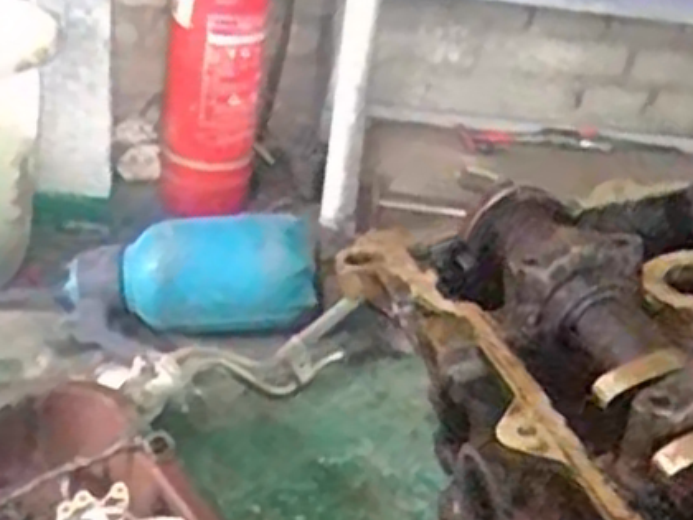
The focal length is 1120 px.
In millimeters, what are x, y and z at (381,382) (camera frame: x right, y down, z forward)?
(44, 153, 1403)

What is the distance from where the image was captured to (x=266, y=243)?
1.360m

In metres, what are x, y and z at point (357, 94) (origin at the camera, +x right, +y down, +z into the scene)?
(0.014, -0.224, 1.549)

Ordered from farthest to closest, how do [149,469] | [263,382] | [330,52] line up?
[330,52], [263,382], [149,469]

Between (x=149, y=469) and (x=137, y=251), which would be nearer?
(x=149, y=469)

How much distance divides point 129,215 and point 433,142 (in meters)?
0.460

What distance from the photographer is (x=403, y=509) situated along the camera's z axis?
110.1 centimetres

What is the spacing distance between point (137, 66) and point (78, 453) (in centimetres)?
78.2

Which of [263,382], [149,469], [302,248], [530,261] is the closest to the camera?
[530,261]

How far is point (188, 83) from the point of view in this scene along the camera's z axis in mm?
1639

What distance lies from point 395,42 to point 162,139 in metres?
0.411

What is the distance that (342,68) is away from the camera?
61.19 inches

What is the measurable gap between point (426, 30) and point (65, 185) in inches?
24.29

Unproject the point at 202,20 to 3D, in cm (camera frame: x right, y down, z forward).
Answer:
(-20.6, -34.0, 161.8)

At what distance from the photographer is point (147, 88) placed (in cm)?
165.0

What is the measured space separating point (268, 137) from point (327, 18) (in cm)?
18.5

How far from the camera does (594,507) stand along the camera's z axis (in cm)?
30.9

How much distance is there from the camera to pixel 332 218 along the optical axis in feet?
4.921

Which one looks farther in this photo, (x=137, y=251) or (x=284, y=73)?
(x=284, y=73)

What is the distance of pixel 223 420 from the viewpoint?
3.901 feet

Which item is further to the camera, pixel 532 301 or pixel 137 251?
pixel 137 251

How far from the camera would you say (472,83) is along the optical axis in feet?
5.724

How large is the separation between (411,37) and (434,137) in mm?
192
